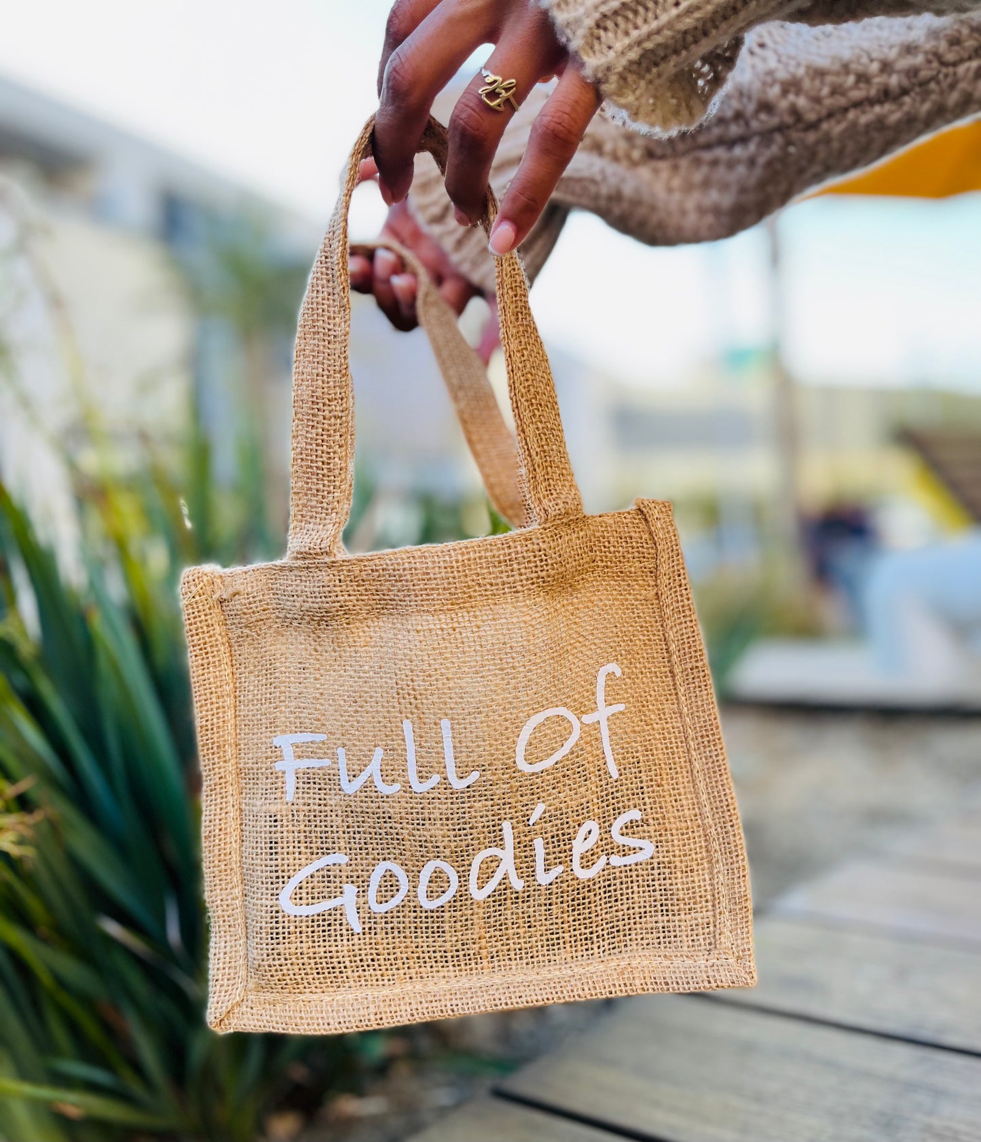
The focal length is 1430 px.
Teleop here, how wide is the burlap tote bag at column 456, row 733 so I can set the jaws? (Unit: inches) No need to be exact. 7 in
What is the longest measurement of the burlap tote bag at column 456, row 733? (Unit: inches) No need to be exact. 12 in
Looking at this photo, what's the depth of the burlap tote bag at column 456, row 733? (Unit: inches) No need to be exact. 19 in
